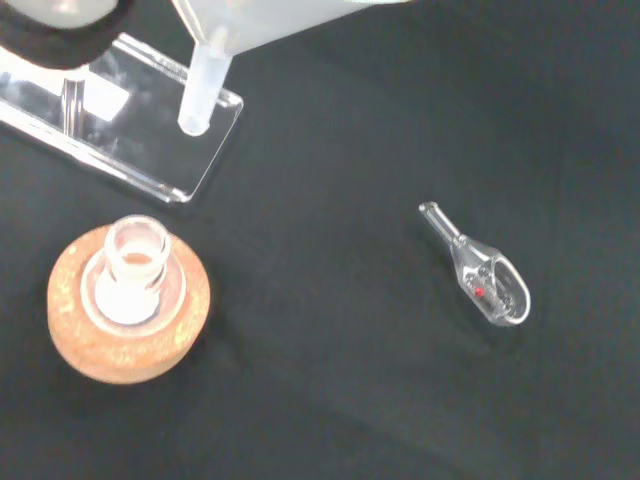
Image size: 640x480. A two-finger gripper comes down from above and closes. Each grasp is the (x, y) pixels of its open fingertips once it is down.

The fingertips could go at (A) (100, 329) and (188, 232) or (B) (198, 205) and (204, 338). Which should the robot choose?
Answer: A

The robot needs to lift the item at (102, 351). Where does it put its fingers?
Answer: [[37, 297], [236, 266]]

